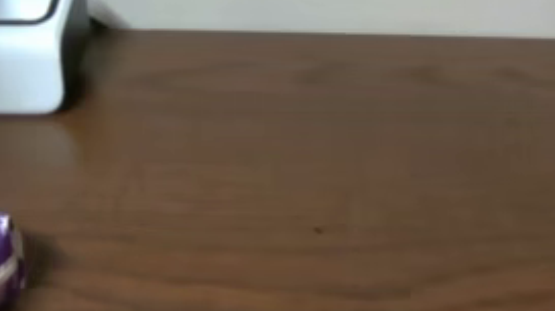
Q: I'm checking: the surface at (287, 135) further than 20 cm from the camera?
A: yes
